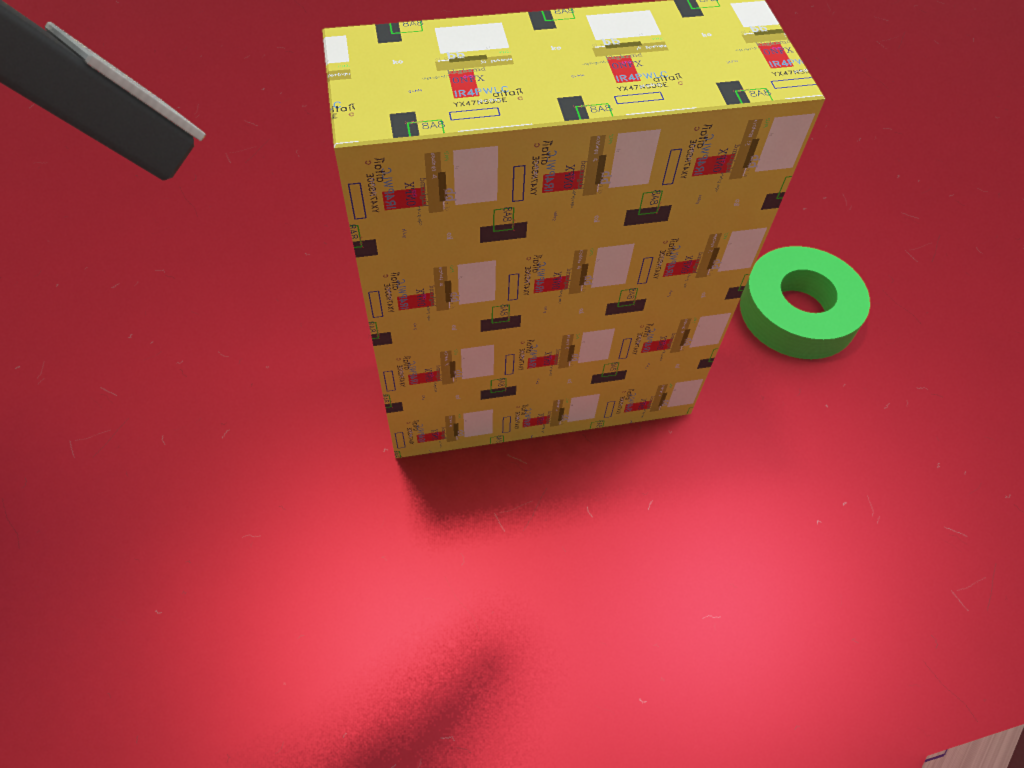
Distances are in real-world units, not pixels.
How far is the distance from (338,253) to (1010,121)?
0.479 m

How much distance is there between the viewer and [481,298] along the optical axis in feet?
1.020

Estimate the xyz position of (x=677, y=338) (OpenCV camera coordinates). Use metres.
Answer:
(0.075, -0.021, 0.361)

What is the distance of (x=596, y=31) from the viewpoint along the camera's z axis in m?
0.273

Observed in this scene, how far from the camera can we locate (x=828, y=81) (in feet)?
1.921

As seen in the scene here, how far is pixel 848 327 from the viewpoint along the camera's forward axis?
0.437 metres

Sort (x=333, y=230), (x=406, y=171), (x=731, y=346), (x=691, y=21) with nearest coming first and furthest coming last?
1. (x=406, y=171)
2. (x=691, y=21)
3. (x=731, y=346)
4. (x=333, y=230)

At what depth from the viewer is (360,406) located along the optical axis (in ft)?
1.385

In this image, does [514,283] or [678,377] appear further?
[678,377]

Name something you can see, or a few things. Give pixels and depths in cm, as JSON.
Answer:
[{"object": "box", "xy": [559, 206], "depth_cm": 27.7}]

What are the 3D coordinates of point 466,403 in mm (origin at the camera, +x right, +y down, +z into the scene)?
(-21, 9, 374)

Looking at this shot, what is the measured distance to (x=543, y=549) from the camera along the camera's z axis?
382 millimetres

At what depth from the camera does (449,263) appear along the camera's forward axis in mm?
291

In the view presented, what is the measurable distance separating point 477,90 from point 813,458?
0.266 meters

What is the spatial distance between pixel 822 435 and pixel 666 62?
23.5 centimetres

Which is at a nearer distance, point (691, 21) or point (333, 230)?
point (691, 21)

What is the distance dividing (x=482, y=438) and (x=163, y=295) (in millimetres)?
208

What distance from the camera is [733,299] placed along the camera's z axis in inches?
13.52
